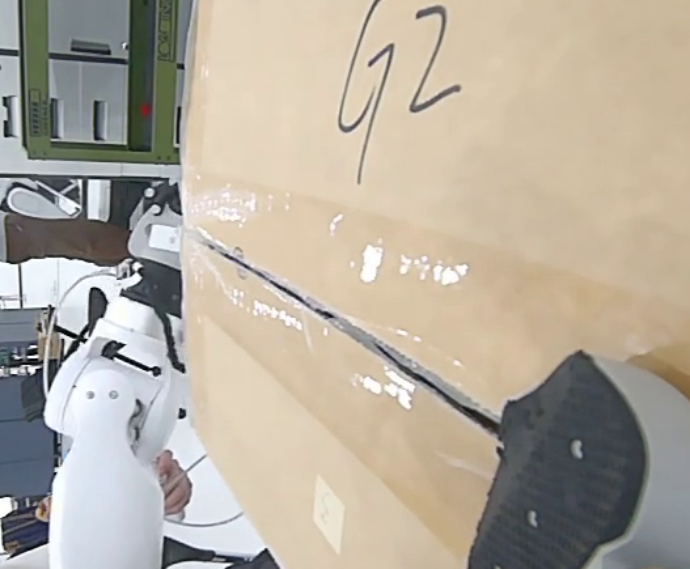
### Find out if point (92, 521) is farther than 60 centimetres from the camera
No.

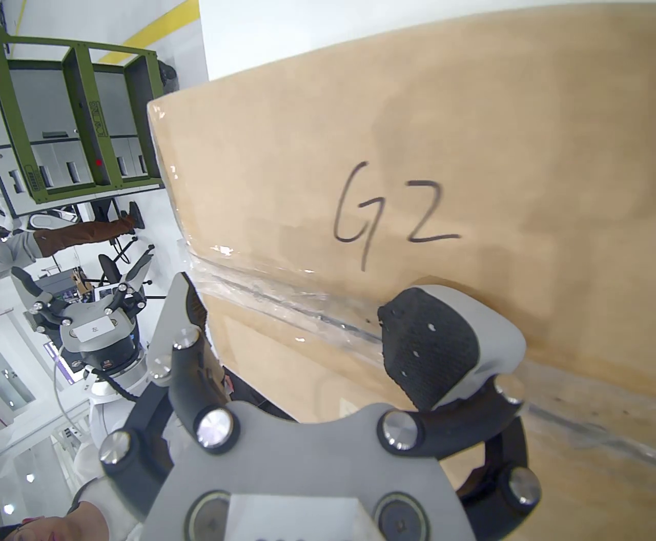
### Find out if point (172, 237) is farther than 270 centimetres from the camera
No.

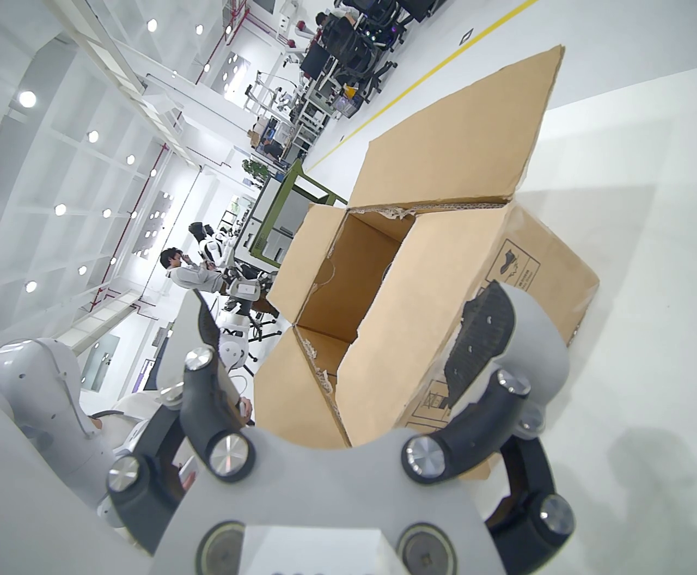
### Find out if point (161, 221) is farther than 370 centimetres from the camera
Yes.

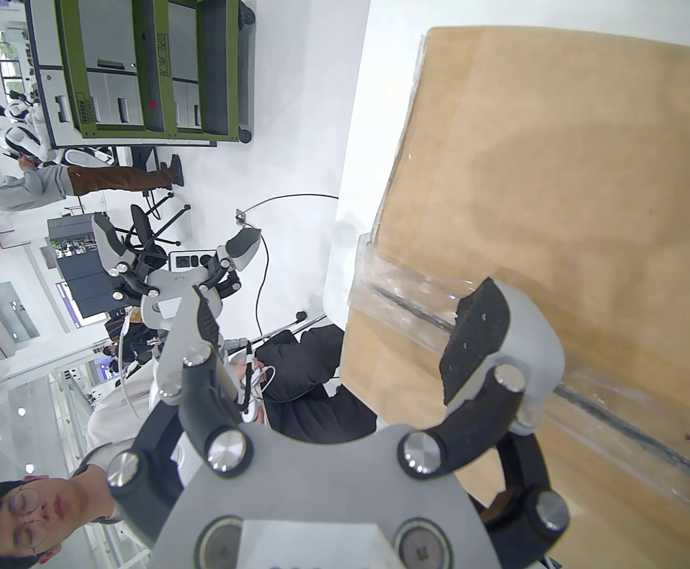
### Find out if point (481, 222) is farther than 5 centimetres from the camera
Yes.

